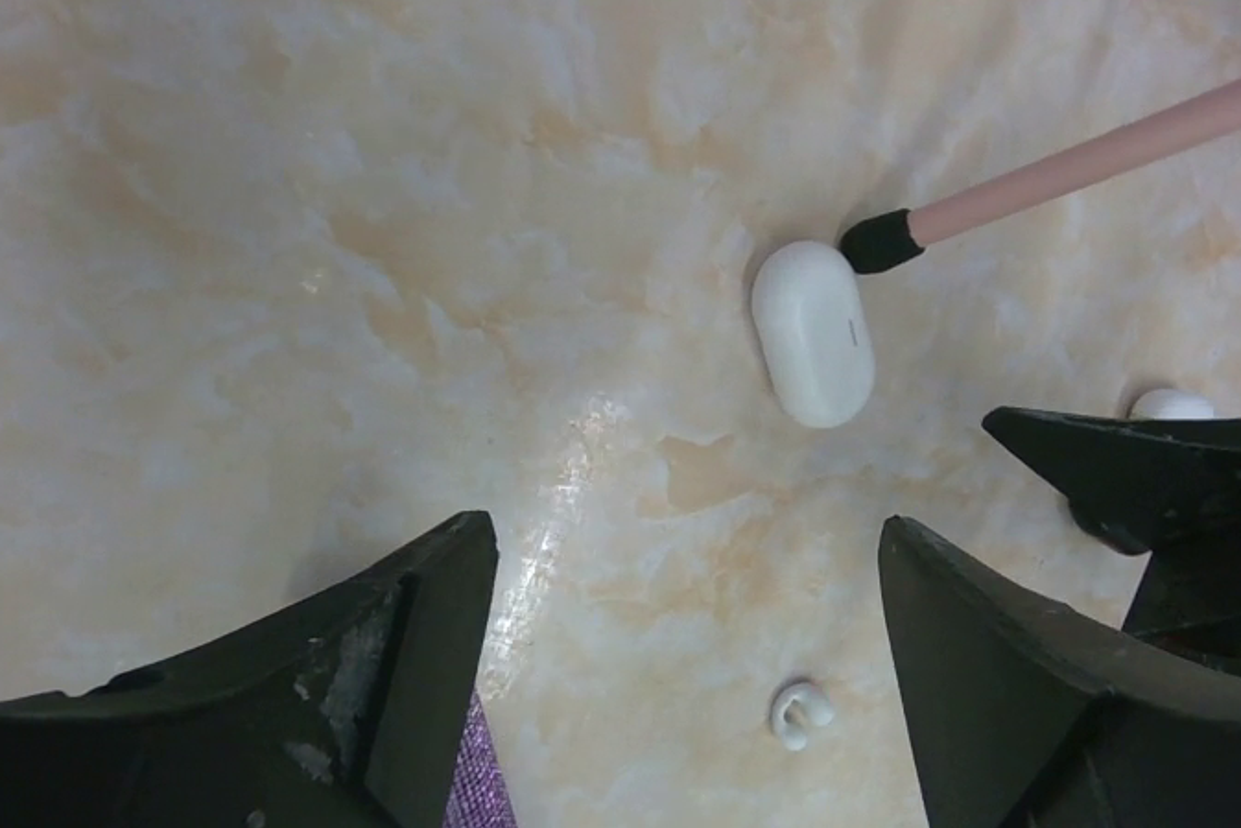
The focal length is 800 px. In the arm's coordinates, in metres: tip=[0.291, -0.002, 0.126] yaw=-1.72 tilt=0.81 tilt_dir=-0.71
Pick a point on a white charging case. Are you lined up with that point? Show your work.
White charging case: at (812, 327)
Spot straight below the gripper: (497, 426)
Gap right in the picture ~ 0.102 m
Gap up in the picture ~ 0.029 m
Picture right, in the arm's axes = (cos(yaw), sin(yaw)) = (cos(-1.72), sin(-1.72)) = (-0.149, -0.989)
Picture up, in the arm's axes = (-sin(yaw), cos(yaw)) = (0.989, -0.149)
Move = gap right * picture right + gap up * picture up = 0.102 * (-0.149, -0.989) + 0.029 * (0.989, -0.149) = (0.013, -0.105) m
Goal = tip + move = (0.291, -0.002) + (0.013, -0.105) = (0.304, -0.107) m
Distance to move = sqrt(0.013**2 + (-0.105)**2) = 0.106 m
Lined up (within 0.02 m)? 0.106 >= 0.02, so no
